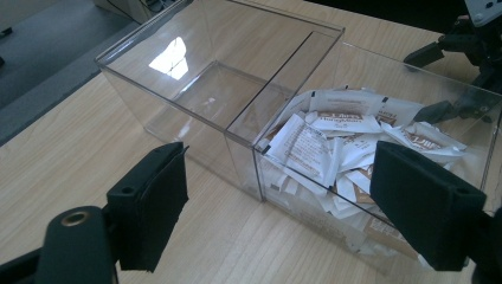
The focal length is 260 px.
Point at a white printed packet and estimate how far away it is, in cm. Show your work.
Pixel: (300, 149)
Edge pixels: (277, 133), (337, 166)
Size in pixels = √((337 − 277)² + (166 − 133)²) = 68 px
True size ≈ 6.0 cm
Depth = focal length × true size / size in pixels = 260 × 6.0 / 68 = 22.9 cm
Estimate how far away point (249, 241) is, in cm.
24.7
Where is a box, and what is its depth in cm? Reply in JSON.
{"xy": [214, 68], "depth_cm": 39.0}
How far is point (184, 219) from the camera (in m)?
0.265
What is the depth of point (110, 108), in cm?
36.3
